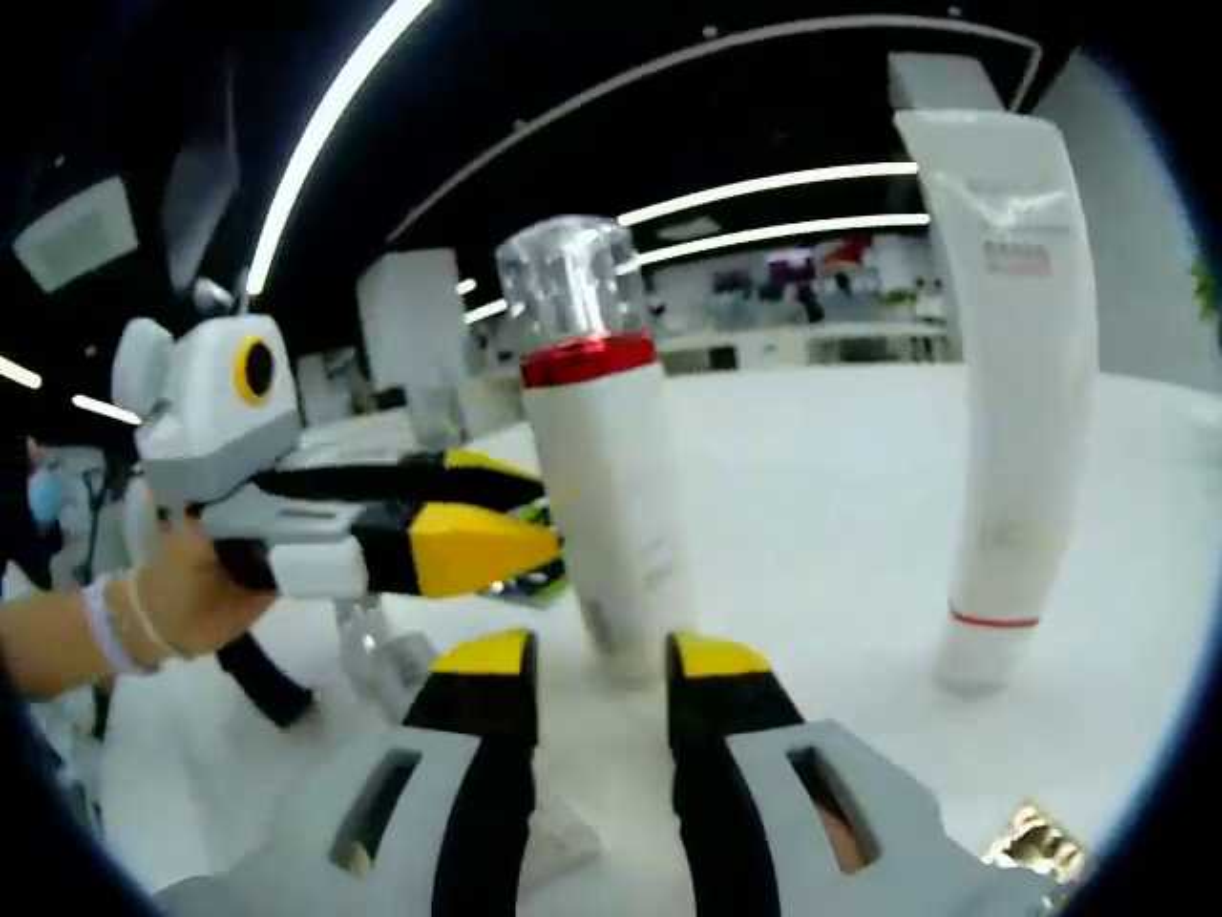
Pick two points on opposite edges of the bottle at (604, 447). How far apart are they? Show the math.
Real size ≈ 3.7 cm
Edge pixels: (540, 462), (663, 434)
Apparent size = √((663 - 540)² + (462 - 434)²) = 126 px
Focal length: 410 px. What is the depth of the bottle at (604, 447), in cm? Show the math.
Depth = focal length · real size / apparent size = 410 · 3.7 / 126 = 12.0 cm
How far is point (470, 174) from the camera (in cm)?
273.2
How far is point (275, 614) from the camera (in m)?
0.225
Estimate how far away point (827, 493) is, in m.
0.258
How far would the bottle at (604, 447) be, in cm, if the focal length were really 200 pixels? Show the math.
Depth = focal length · real size / apparent size = 200 · 3.7 / 126 = 5.9 cm
